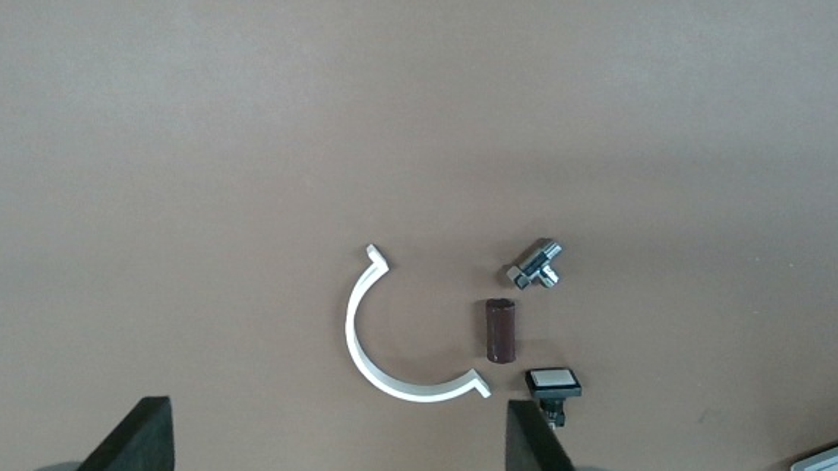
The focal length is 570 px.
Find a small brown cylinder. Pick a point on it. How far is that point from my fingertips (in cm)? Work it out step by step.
Where the fingertips would meet: at (339, 431), depth ≈ 16.4 cm
Small brown cylinder: at (502, 309), depth ≈ 56.7 cm
Forward = object depth - fingertip depth = 56.7 - 16.4 = 40.3 cm
Right of the fingertips ≈ 13.8 cm
Down from the fingertips ≈ 3.0 cm
Straight-line distance = √(forward² + right² + down²) = √(40.3² + 13.8² + 3.0²) = 42.7 cm
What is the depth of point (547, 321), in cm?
59.7
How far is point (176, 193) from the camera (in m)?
0.575
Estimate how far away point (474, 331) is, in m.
0.600
